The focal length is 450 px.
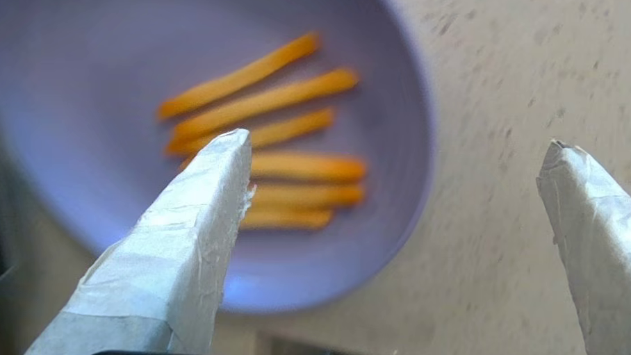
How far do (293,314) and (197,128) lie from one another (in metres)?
0.128

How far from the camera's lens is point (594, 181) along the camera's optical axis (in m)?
0.096

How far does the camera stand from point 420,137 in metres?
0.184

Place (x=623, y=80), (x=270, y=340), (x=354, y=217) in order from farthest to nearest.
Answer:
(x=270, y=340)
(x=354, y=217)
(x=623, y=80)

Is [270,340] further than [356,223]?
Yes

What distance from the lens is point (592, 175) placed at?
0.321ft

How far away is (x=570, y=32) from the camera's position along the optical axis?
16.2 centimetres

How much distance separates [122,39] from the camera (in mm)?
197

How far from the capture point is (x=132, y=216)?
24.1cm

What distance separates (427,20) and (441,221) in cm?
9.5

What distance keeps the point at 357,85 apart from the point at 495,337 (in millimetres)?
163

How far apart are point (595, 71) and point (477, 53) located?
0.047 m

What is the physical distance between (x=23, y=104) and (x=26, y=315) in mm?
175

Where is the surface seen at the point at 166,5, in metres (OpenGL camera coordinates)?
(-0.061, 0.071, -0.188)

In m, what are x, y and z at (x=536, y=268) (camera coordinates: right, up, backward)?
(0.111, -0.046, -0.214)

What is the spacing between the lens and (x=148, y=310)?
75mm

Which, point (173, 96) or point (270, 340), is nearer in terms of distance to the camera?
point (173, 96)

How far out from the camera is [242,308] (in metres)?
0.238

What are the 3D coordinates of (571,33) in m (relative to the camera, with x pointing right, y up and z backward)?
(0.098, 0.055, -0.162)

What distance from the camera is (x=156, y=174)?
233 mm

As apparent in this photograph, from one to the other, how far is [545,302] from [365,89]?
0.146 m

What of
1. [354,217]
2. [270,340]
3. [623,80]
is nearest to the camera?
[623,80]
